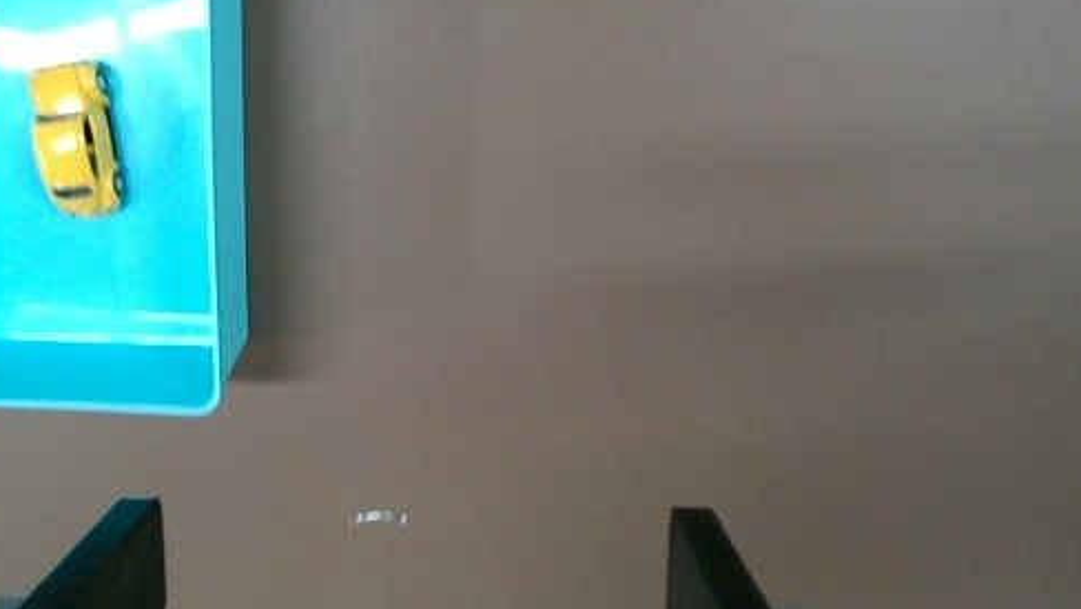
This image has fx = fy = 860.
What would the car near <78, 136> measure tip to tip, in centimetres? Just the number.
10.2
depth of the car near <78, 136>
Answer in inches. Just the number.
22.0
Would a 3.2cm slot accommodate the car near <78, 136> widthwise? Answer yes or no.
no
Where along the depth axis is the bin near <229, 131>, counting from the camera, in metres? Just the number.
0.543
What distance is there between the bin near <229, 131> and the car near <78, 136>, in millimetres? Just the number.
105
